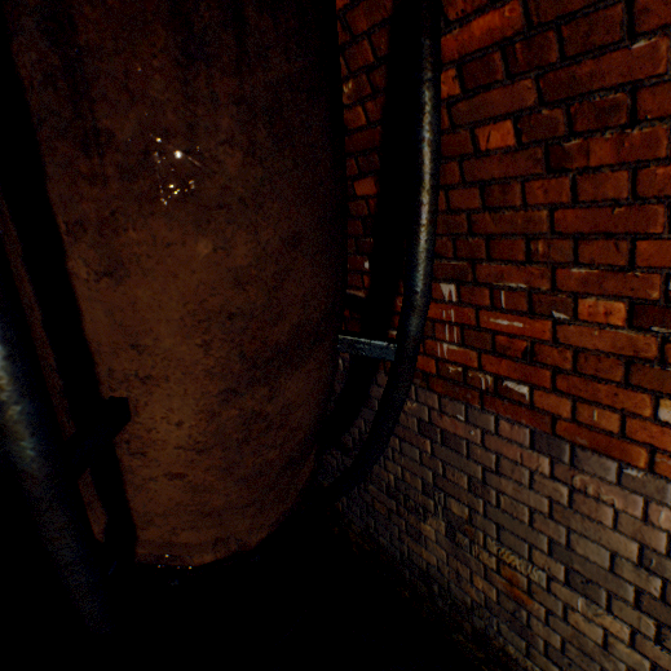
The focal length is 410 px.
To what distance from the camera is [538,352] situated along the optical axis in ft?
4.71

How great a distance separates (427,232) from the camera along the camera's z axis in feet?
4.14

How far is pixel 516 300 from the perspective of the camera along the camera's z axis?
144 centimetres

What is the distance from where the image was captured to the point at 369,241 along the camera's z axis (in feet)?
6.53

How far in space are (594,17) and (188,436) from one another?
1.48 m

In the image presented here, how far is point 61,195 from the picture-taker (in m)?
0.92

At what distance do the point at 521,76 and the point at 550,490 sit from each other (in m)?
1.44

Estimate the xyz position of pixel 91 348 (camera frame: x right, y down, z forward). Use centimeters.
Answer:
(-60, 3, 108)

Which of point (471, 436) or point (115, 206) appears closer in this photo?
point (115, 206)

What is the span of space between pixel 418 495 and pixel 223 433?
144 centimetres

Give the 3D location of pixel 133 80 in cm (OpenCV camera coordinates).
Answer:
(-40, -51, 84)

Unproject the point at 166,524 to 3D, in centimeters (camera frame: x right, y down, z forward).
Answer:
(-60, 67, 155)

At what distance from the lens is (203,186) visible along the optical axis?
93 cm

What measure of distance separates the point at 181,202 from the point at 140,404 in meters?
0.55

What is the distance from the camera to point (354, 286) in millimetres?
2227

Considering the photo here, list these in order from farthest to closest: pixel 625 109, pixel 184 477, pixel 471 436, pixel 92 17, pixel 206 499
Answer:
pixel 471 436 → pixel 206 499 → pixel 184 477 → pixel 625 109 → pixel 92 17

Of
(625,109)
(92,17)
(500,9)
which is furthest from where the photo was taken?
(500,9)

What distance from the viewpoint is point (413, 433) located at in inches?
86.0

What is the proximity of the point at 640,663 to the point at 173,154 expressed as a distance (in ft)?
7.21

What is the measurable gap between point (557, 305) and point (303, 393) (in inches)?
35.1

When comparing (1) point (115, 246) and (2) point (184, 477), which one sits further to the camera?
(2) point (184, 477)

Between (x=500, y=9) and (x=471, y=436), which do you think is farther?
(x=471, y=436)

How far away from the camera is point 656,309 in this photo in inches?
42.8
